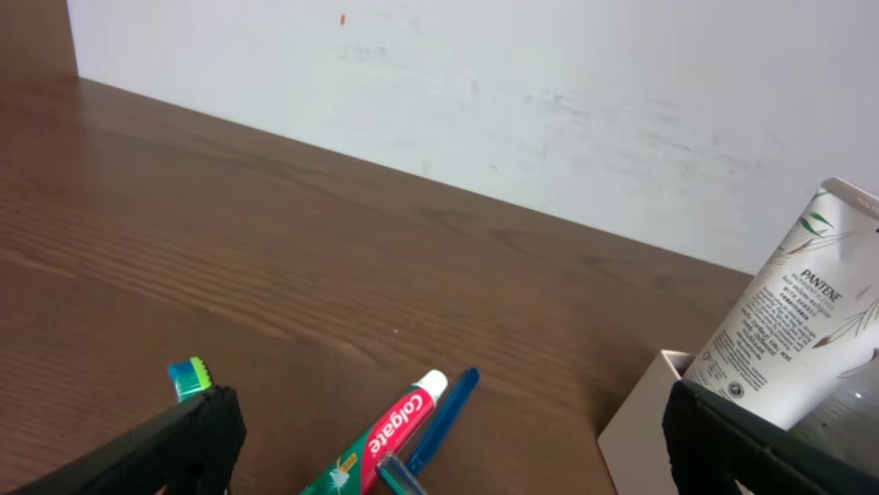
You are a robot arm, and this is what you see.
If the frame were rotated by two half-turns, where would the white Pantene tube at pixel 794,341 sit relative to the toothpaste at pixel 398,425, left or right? right
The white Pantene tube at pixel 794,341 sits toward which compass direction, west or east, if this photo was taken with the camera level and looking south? west
